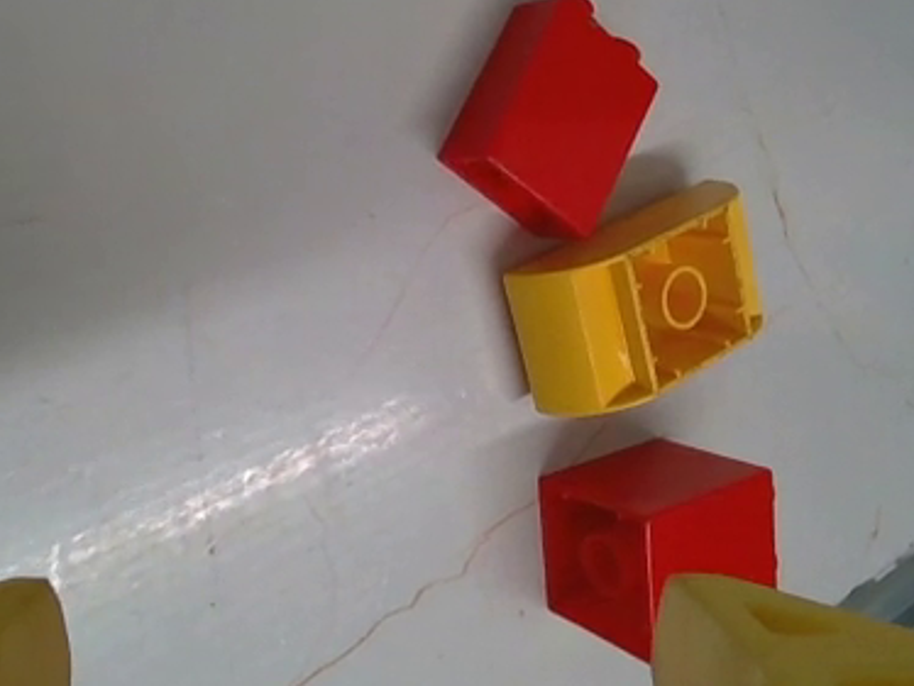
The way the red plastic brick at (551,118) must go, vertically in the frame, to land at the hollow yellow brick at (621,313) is down.
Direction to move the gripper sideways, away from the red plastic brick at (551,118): left.
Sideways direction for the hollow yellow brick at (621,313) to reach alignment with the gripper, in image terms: left.
